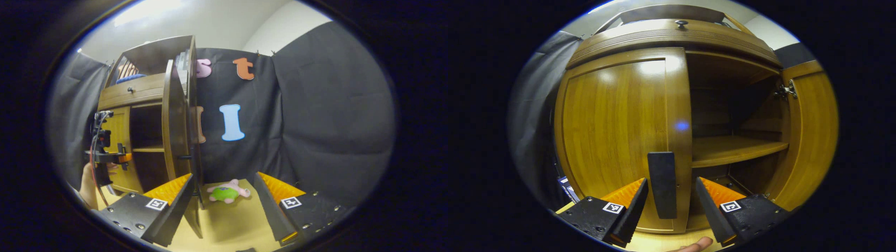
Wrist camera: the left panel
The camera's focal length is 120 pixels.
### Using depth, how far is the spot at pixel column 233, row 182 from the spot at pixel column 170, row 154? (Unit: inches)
roughly 25.6 in

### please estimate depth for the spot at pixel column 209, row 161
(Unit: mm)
roughly 823 mm

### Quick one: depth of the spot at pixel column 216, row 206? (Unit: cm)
roughly 47.3 cm

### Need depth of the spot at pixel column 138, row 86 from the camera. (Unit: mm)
roughly 405 mm

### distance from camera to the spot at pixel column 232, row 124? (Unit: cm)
roughly 87.6 cm

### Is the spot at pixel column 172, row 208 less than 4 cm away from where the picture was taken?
no

